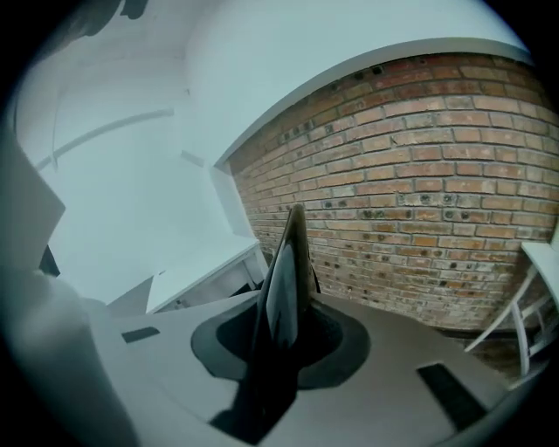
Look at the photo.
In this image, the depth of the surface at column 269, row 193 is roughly 89.3 centimeters.
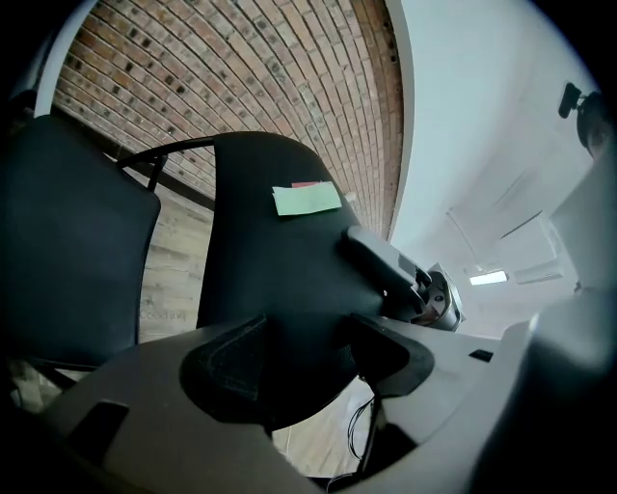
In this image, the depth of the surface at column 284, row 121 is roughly 57.0 centimeters.
